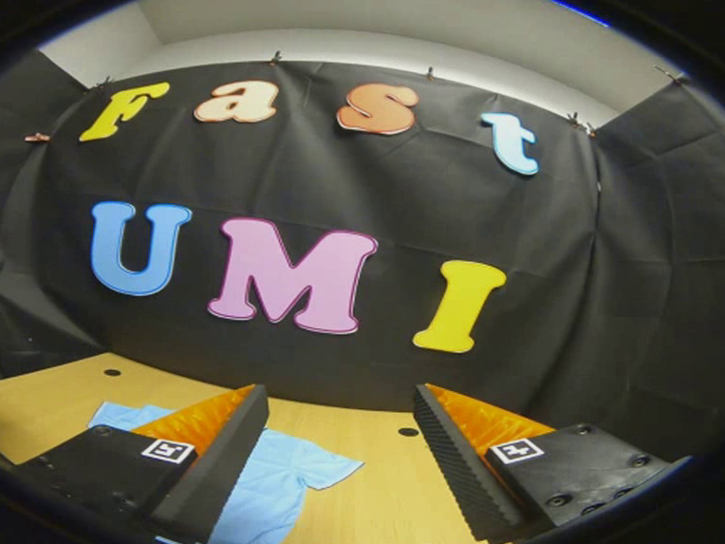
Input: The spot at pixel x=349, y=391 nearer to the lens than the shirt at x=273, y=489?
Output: no
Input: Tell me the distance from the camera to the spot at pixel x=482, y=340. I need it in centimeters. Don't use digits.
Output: seventy-four centimetres
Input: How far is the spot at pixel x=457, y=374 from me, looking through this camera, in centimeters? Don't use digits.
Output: seventy-six centimetres
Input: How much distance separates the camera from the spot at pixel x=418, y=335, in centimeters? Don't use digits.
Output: seventy-two centimetres
